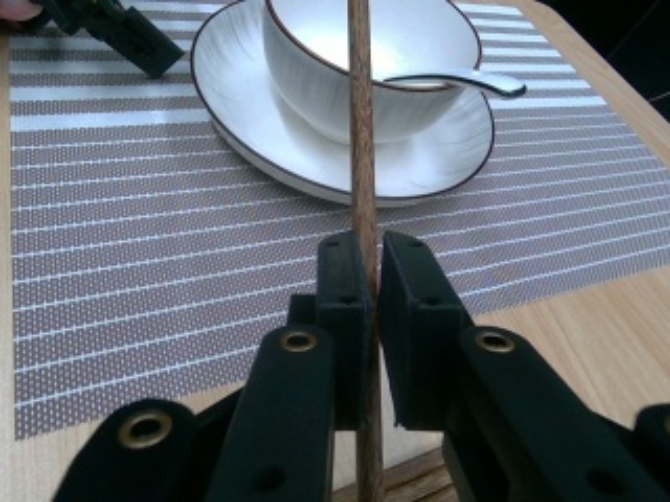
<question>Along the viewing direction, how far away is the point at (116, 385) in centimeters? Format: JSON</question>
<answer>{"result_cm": 16.8}</answer>
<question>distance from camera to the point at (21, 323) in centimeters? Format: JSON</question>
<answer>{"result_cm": 17.1}</answer>
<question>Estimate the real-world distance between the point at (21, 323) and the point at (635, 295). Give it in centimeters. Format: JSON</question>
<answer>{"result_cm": 31.7}</answer>
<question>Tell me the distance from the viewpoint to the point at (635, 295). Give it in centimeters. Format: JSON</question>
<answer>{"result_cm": 27.3}</answer>
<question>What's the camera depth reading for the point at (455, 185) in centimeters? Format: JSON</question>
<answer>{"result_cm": 24.0}</answer>
